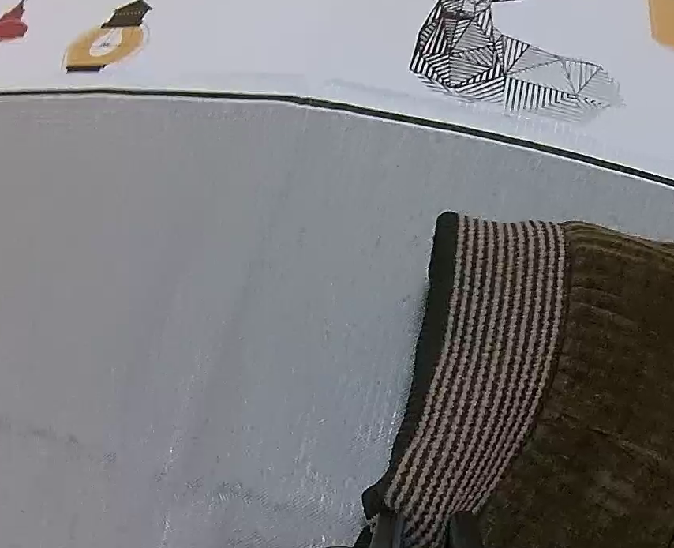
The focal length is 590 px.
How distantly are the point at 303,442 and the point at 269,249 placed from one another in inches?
3.50

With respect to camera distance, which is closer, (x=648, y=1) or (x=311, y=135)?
(x=311, y=135)

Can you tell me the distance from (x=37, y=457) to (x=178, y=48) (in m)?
0.25

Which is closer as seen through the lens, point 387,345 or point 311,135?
point 387,345

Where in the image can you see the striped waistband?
[484,362]

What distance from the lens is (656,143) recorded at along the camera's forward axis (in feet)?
0.94

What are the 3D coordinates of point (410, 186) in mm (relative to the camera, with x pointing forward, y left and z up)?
(276, -34, 42)

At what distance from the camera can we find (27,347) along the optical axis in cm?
25.5

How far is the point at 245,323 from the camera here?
24.9 cm

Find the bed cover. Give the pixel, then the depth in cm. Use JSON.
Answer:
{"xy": [90, 331], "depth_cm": 25.5}

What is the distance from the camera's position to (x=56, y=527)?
0.21 metres

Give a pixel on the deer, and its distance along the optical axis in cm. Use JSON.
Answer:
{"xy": [492, 46], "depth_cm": 32.6}

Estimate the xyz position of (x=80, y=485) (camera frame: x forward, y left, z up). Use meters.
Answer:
(0.222, 0.112, -0.083)

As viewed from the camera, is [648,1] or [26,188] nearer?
[26,188]

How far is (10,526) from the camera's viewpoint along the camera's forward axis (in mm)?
216

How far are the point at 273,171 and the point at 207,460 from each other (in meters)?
0.14

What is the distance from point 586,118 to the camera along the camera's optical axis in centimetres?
29.5

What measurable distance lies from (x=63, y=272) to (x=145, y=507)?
12.5 centimetres

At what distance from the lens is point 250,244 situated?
26.7 cm

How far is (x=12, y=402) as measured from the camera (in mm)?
243
